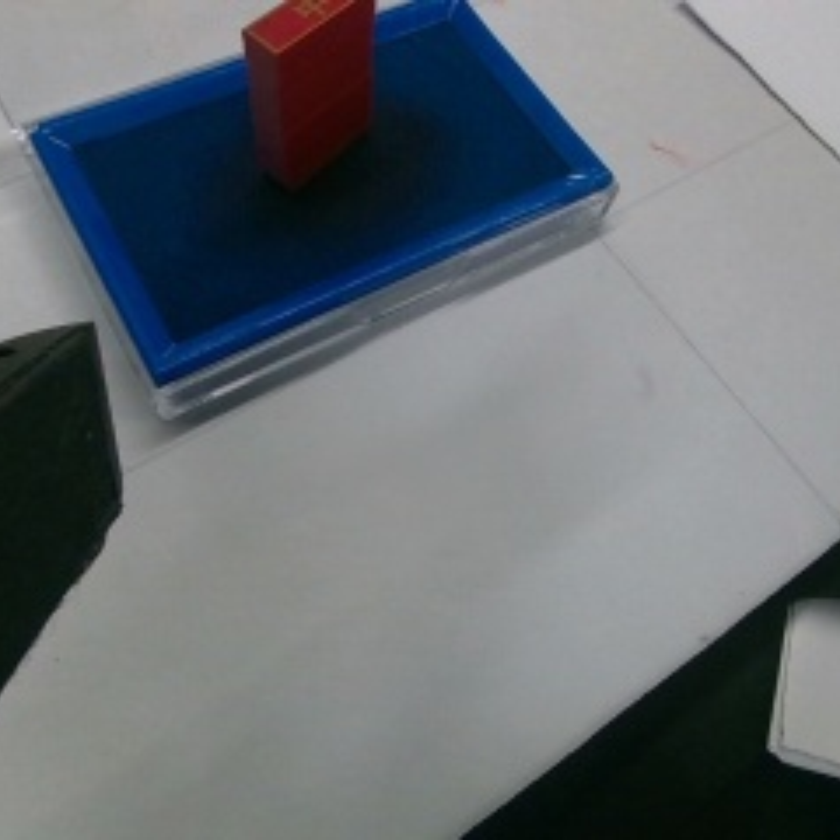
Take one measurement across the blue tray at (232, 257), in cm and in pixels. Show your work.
Actual size ≈ 12.9 cm
Edges: (100, 273), (522, 77)
Size in pixels = √((522 − 100)² + (273 − 77)²) = 465 px
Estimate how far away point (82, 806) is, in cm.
14.7
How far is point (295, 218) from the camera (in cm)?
19.3
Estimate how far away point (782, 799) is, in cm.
16.3
